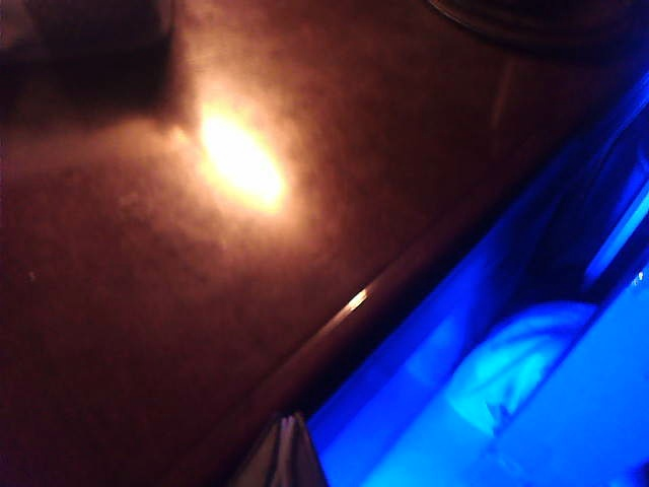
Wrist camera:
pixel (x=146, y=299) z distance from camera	7.0in
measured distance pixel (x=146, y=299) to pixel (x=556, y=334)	33.6in
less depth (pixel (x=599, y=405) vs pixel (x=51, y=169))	pixel (x=51, y=169)
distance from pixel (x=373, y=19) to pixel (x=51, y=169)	8.9in
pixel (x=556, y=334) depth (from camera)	33.9in
